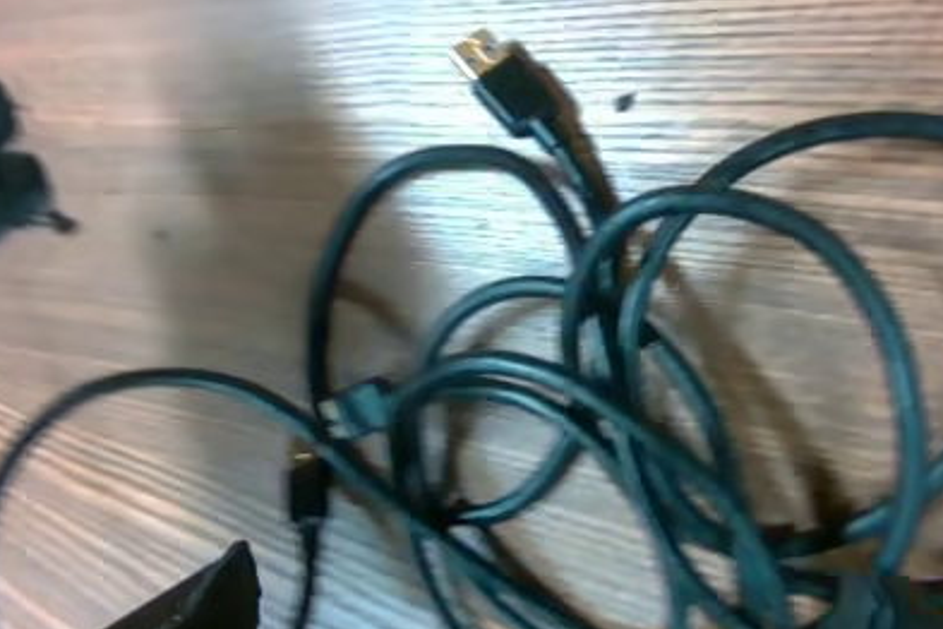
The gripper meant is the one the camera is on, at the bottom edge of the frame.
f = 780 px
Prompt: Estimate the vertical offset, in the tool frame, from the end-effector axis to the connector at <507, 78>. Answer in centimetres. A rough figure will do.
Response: up 4

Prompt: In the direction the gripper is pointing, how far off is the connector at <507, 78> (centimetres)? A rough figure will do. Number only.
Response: 14

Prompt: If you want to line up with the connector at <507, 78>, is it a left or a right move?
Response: left

